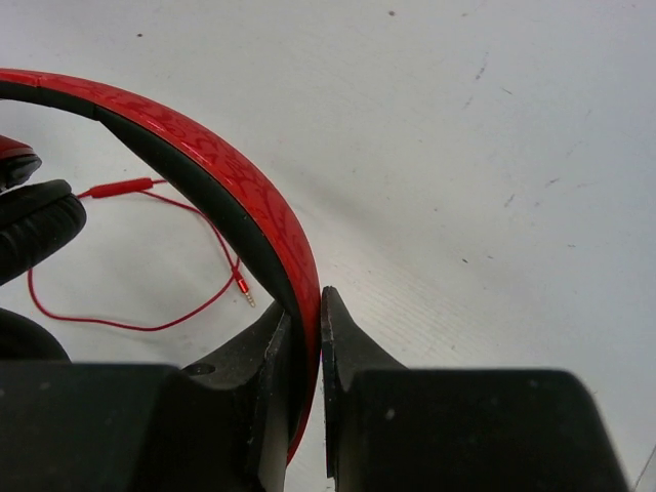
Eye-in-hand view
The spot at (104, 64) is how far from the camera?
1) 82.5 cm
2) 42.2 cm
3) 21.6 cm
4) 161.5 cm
2
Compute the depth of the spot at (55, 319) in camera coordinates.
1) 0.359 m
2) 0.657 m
1
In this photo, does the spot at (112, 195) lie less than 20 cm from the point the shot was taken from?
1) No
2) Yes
1
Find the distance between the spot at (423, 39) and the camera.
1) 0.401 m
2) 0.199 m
1
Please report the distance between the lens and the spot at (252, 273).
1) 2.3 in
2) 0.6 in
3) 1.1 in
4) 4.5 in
4
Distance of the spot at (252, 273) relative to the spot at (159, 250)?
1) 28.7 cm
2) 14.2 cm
1
